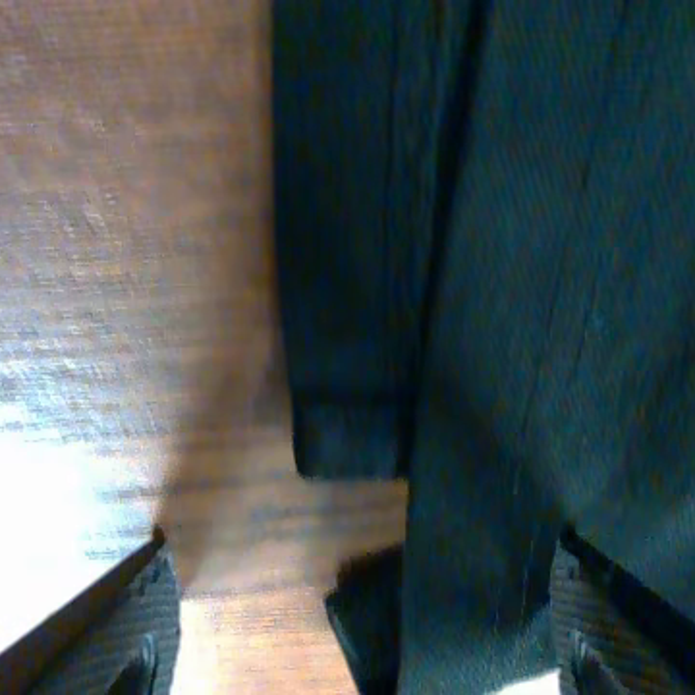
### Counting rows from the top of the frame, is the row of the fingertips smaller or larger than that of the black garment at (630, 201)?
larger

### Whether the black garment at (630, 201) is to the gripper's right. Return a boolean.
true

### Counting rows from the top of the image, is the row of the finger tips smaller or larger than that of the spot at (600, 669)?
smaller

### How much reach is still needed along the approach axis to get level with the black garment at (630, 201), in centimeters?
0.6 centimeters

